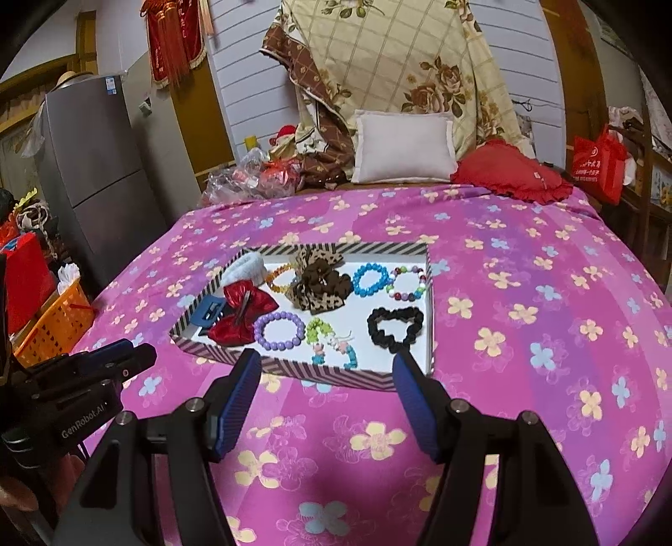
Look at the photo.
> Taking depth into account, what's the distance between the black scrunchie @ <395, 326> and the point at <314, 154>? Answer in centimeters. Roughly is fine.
87 cm
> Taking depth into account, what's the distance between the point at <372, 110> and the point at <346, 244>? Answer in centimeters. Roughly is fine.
88 cm
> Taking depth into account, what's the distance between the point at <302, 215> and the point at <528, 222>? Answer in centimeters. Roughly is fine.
56 cm
